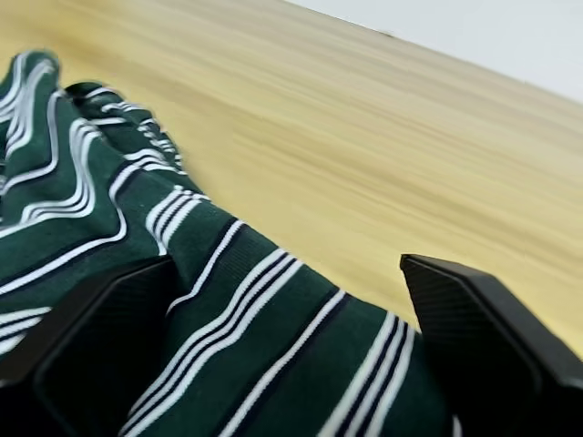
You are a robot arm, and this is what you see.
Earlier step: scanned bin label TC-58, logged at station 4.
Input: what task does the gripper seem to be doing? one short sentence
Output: It seems to be picking up or handling a striped cloth on a wooden surface.
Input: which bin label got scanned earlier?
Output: Bin label TC-58
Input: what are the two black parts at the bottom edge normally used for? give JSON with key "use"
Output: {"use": "gripping and holding objects"}
Input: Check which of the surface at (210,213) and the surface at (330,381) is farther from the camera.
Output: The surface at (210,213)
Input: what is distance of the surface at (91,322) to the camera
Roughly is fine. Write numbers in words.
Output: Six centimetres
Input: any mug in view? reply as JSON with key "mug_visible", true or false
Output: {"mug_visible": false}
